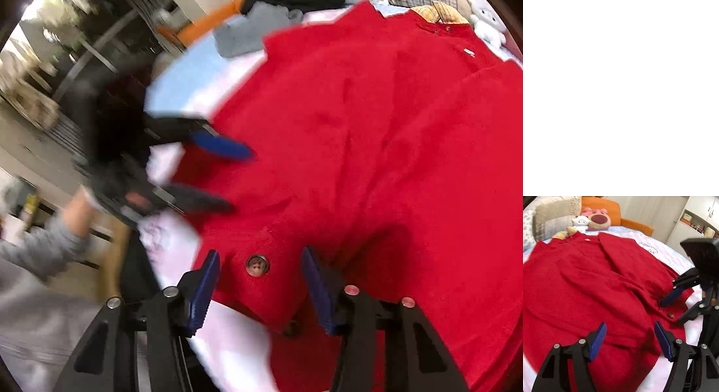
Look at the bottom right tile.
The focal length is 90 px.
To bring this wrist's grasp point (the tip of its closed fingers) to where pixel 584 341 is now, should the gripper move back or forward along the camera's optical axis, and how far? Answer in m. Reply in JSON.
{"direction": "back", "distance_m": 0.054}

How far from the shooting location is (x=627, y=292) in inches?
7.49

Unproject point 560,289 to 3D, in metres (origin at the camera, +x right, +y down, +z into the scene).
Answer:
(-0.123, -0.010, 0.161)

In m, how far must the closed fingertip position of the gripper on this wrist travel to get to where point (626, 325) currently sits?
0.02

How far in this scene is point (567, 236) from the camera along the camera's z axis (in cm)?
38.1

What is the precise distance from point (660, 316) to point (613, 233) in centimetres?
76.3

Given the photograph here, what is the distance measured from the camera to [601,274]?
205mm

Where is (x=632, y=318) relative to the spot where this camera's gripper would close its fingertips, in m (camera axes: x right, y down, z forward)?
(0.008, -0.004, 0.020)

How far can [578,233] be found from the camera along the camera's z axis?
0.44 metres

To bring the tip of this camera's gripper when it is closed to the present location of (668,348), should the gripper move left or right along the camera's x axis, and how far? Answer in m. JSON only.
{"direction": "right", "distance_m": 0.030}

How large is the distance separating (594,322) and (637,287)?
0.372 ft

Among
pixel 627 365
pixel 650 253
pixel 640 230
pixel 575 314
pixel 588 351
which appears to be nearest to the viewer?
pixel 588 351

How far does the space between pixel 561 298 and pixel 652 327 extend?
0.18m

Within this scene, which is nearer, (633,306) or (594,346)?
(594,346)

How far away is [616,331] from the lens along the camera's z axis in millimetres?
137

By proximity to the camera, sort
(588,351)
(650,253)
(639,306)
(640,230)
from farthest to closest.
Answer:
(640,230), (650,253), (639,306), (588,351)

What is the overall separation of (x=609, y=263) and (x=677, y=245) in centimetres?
201.4

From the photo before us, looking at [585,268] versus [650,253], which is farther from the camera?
[650,253]

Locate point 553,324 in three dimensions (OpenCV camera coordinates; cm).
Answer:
(-11.4, 4.7, 11.8)

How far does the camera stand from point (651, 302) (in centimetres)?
17.7

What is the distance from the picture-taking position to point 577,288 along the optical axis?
171 mm

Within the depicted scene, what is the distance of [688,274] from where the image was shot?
0.481ft

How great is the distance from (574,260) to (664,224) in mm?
2607

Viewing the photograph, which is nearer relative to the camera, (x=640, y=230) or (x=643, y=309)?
(x=643, y=309)

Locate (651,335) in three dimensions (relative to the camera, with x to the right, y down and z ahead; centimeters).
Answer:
(5.1, 6.9, 13.9)

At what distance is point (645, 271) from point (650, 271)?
0.063ft

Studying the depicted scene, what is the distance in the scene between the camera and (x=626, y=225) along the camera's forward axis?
0.98 meters
